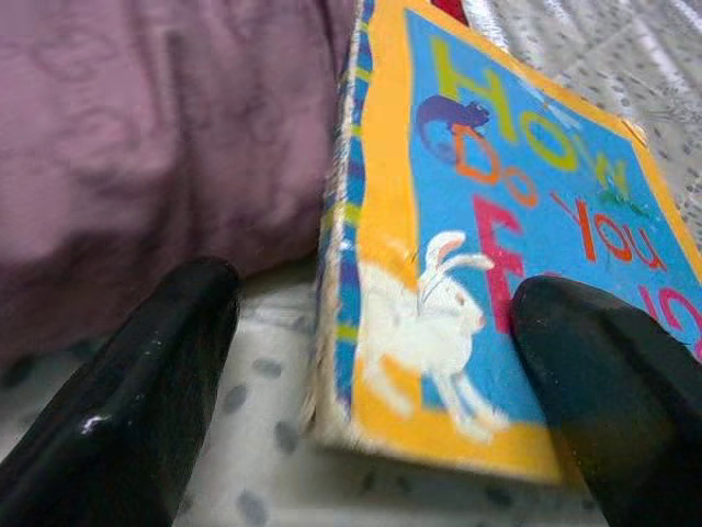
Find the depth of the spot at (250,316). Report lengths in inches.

4.8 in

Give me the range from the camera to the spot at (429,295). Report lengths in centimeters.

9.6 cm

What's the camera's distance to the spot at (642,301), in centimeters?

14.2 cm

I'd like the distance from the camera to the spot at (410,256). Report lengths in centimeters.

10.0 cm

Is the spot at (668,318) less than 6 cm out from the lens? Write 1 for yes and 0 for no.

0

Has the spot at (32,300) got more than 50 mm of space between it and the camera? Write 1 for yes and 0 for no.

1

